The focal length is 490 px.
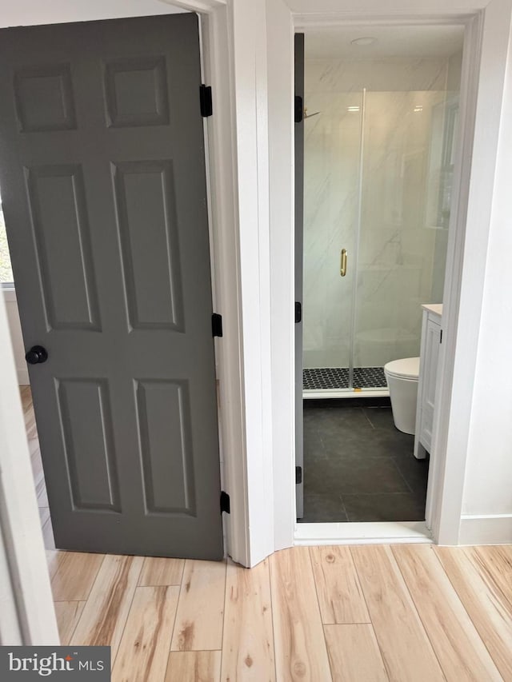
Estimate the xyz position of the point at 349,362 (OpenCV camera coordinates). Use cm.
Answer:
(80, 18, 418)

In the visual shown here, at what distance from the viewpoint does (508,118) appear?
5.82 ft

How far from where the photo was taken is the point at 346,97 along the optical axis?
3.68 metres

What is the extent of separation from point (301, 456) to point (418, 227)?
2.49m

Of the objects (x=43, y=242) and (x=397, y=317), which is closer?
(x=43, y=242)

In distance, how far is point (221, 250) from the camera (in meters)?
1.76

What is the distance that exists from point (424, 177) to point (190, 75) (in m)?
2.76

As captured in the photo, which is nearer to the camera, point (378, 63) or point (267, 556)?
point (267, 556)

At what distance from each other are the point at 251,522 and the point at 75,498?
79 cm

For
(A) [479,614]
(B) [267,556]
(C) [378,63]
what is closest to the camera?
(A) [479,614]

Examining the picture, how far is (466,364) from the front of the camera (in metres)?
2.01

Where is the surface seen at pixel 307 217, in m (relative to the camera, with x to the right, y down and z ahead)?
(0.42, -1.00, 3.95)

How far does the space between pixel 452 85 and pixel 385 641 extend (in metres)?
3.62

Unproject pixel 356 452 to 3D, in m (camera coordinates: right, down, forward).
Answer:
(0.63, 0.70, 3.07)

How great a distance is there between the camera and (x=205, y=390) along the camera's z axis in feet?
6.43

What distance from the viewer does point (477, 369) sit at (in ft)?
6.69

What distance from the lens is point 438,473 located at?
2188 millimetres

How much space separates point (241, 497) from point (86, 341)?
2.94 feet

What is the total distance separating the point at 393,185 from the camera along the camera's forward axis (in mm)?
3908

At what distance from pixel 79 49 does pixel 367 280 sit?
2920mm

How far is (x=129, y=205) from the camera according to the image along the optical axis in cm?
177

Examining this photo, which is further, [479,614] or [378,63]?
[378,63]

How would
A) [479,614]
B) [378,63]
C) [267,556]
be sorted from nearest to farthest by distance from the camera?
[479,614], [267,556], [378,63]
